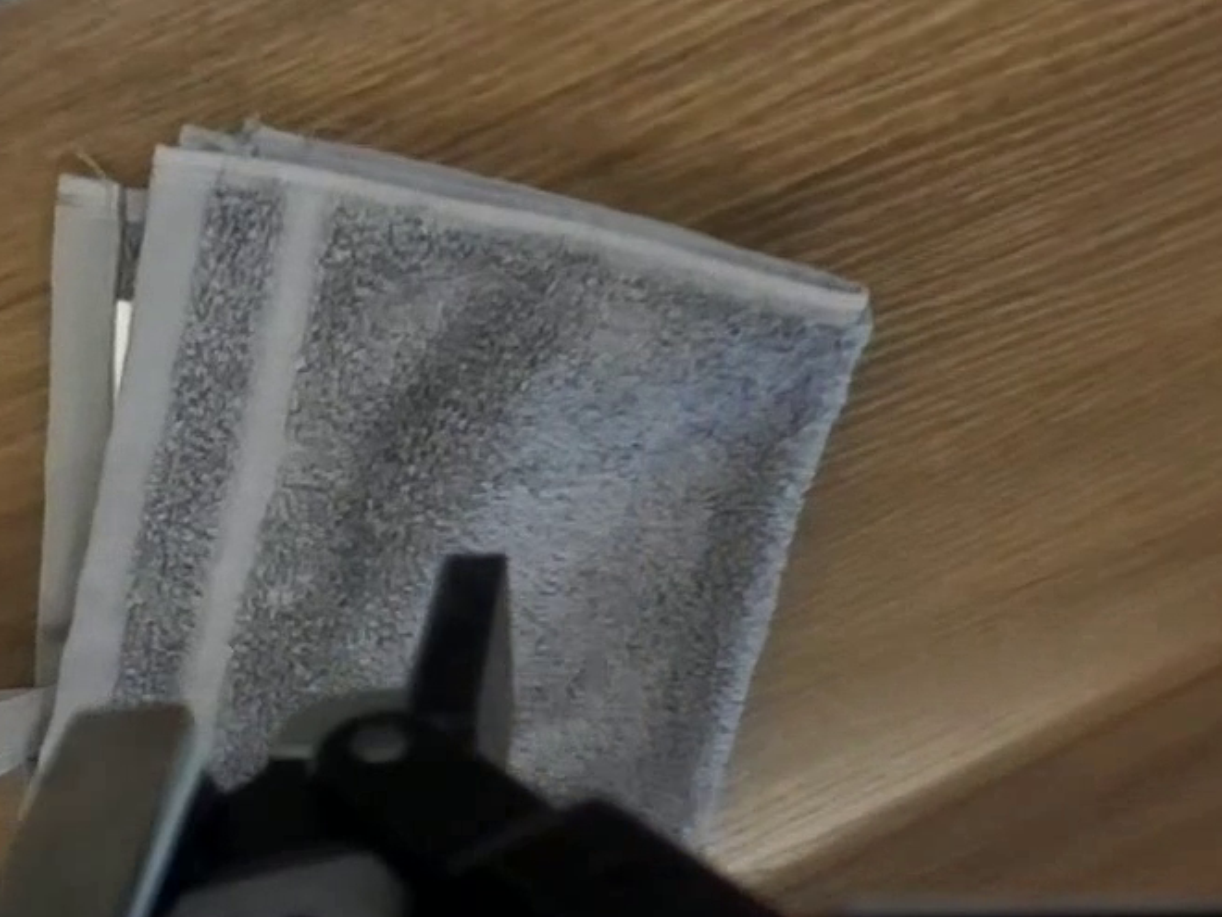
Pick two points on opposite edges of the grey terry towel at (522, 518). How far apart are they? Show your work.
True size ≈ 15.7 cm
Endpoints: (111, 427), (778, 575)
Apparent size = √((778 - 111)² + (575 - 427)²) = 683 px
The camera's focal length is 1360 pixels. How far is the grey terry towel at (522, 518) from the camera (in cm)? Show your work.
Distance from the camera = focal length × true size / apparent size = 1360 × 15.7 / 683 = 31.3 cm
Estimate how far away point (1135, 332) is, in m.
0.356
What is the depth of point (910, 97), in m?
0.331
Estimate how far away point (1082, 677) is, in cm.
38.4
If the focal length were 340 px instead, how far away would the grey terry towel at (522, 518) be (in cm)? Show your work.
Distance from the camera = focal length × true size / apparent size = 340 × 15.7 / 683 = 7.8 cm
